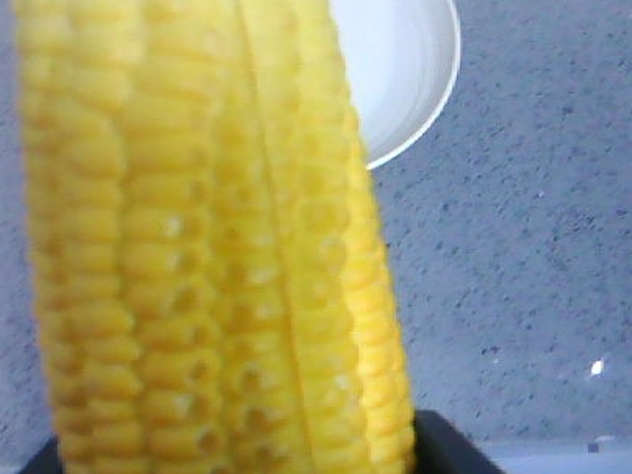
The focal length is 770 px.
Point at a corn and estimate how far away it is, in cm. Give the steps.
Pixel: (215, 307)
Edge pixels: (40, 335), (388, 280)
Span in pixels = √((388 - 40)² + (335 - 280)²) = 352 px
True span ≈ 4.4 cm
Distance = focal length · true span / span in pixels = 770 · 4.4 / 352 = 9.6 cm
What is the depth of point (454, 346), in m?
0.393
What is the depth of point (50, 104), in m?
0.089
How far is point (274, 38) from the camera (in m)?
0.089
